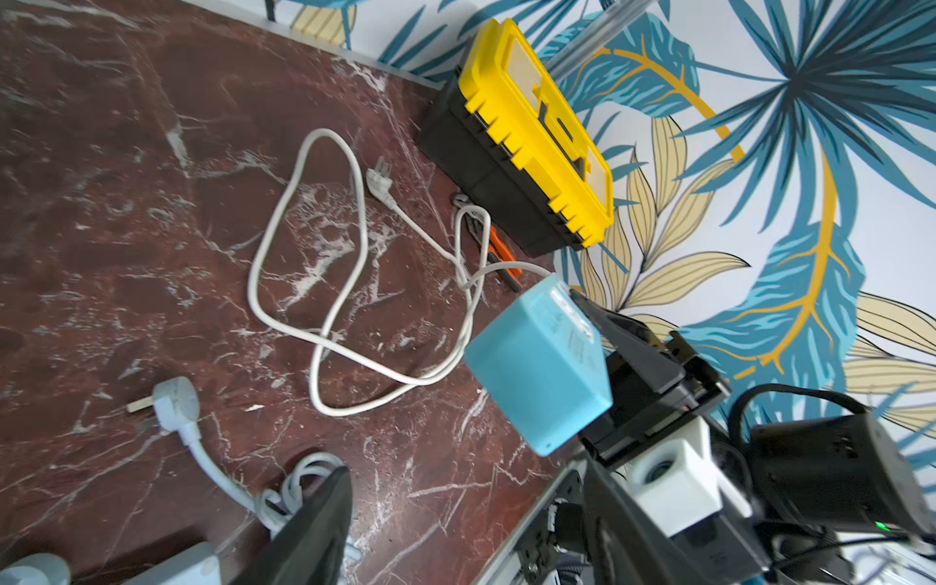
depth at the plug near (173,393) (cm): 25
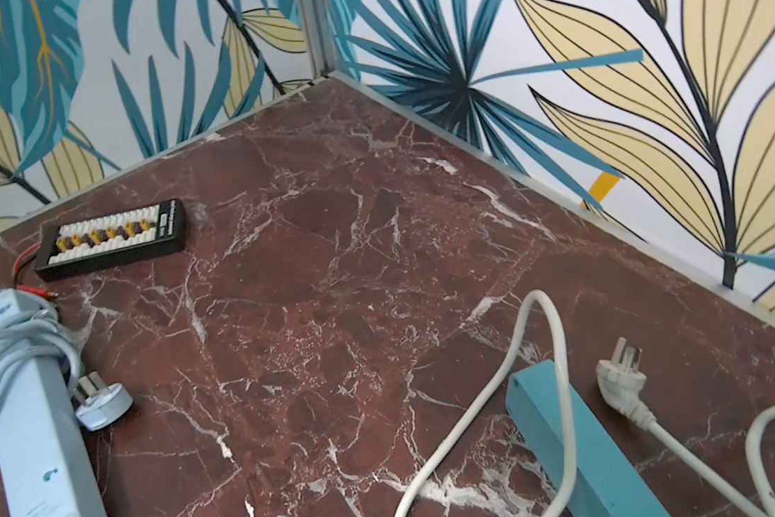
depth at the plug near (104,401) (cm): 37
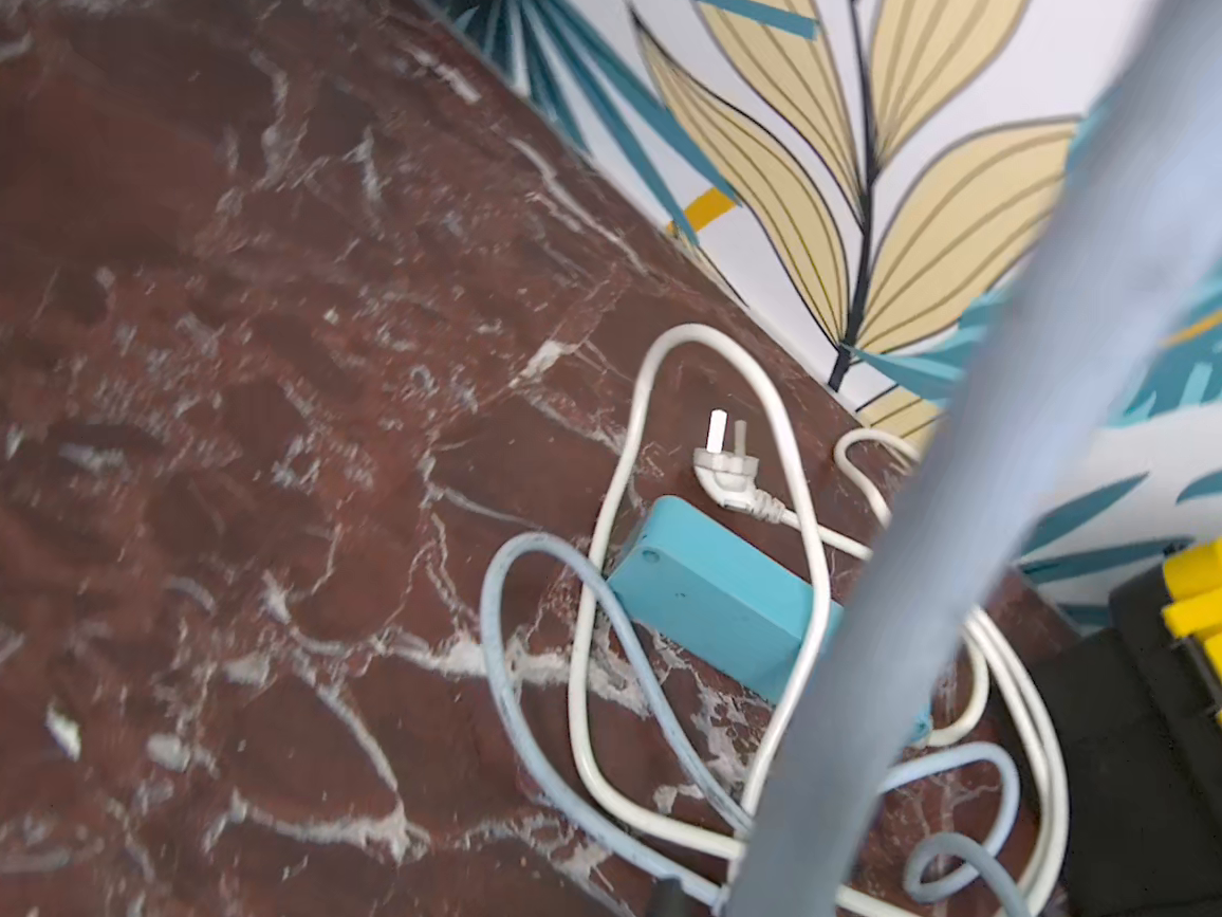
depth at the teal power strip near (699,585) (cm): 31
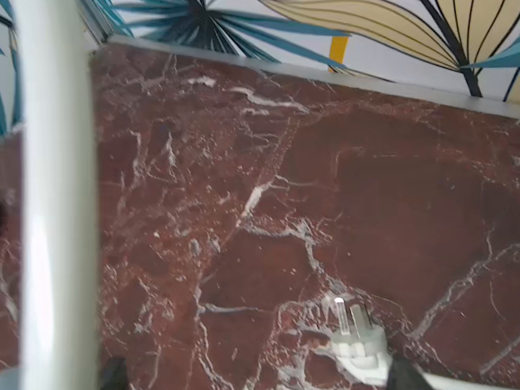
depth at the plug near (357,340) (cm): 25
